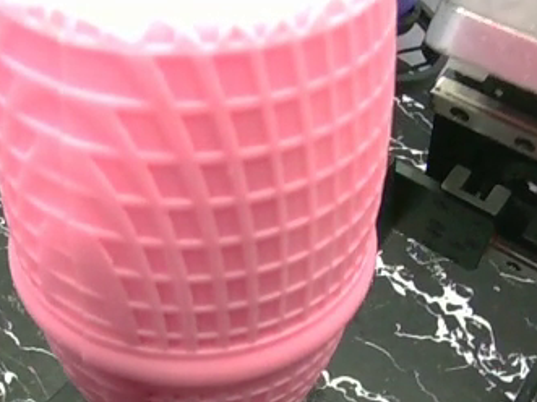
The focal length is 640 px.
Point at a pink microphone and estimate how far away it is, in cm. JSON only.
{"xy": [189, 54], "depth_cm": 4.9}
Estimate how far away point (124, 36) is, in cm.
4.9
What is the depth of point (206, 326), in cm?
6.6
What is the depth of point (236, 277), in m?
0.062
